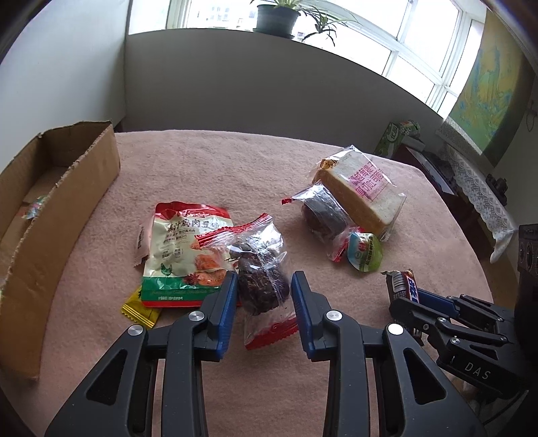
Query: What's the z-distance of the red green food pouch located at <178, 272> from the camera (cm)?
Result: 13.7 cm
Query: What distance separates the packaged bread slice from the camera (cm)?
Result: 21.2 cm
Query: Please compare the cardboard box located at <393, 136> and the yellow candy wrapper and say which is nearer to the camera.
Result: The yellow candy wrapper
